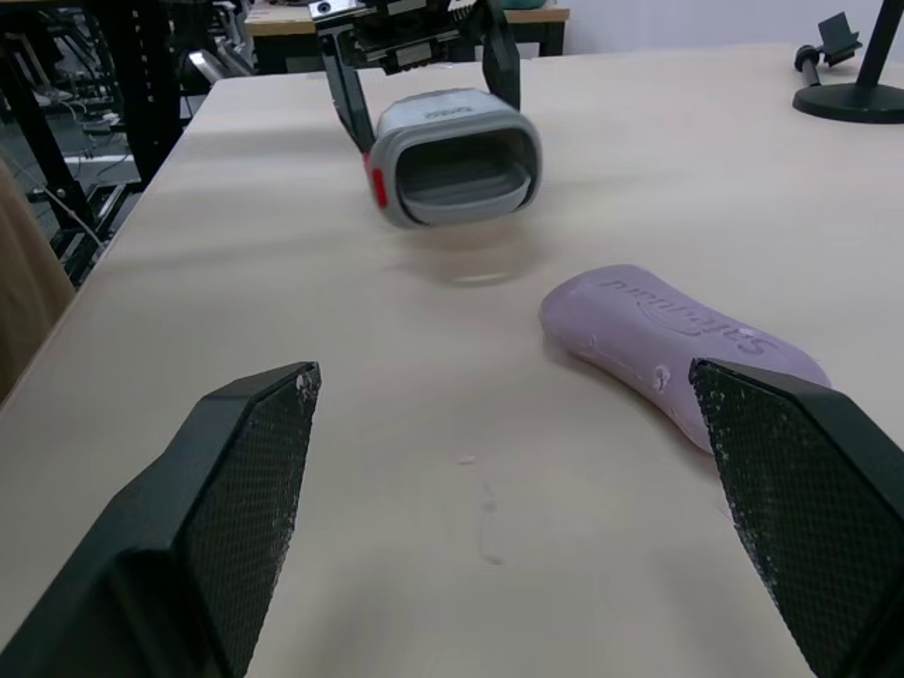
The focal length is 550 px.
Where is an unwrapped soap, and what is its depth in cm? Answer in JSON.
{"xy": [678, 339], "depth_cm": 16.3}
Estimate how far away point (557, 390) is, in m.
0.193
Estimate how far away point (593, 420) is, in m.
0.180
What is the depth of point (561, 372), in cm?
20.1
